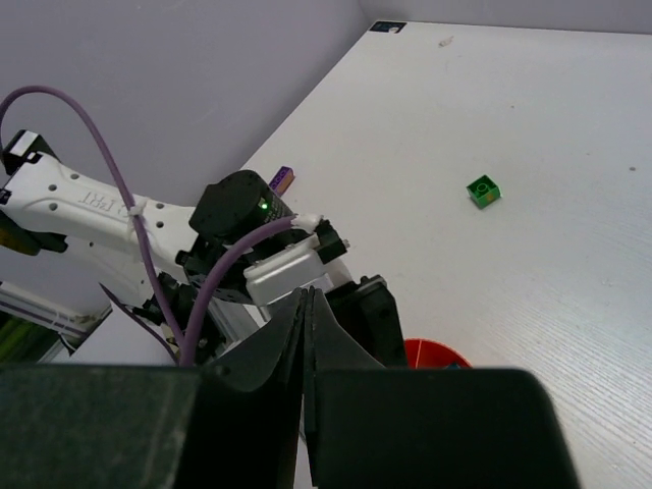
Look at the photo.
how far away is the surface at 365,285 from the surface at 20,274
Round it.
That's roughly 0.87 m.
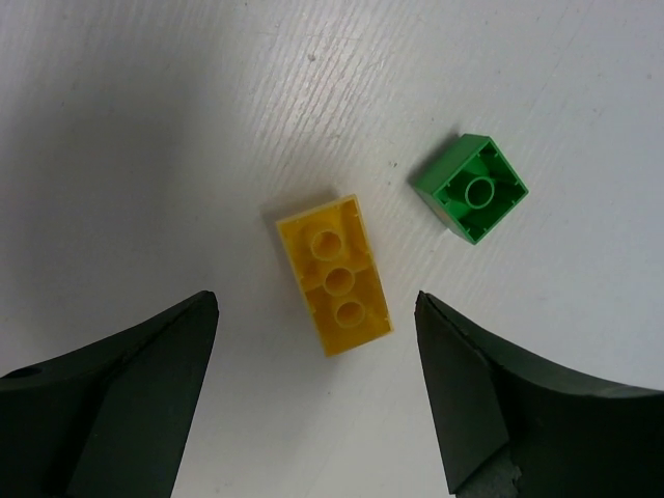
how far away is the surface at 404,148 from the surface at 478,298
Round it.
That's roughly 0.09 m.
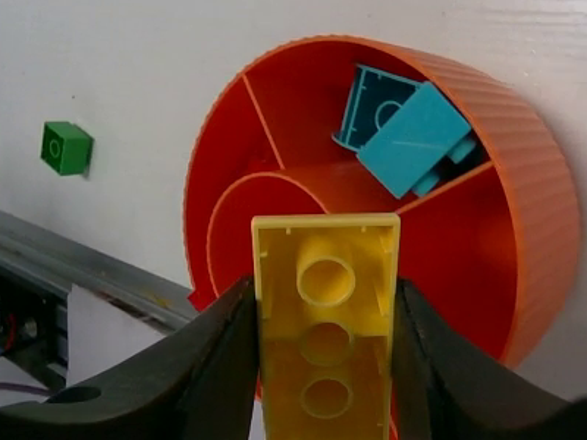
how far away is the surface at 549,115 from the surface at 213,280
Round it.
That's roughly 0.15 m.
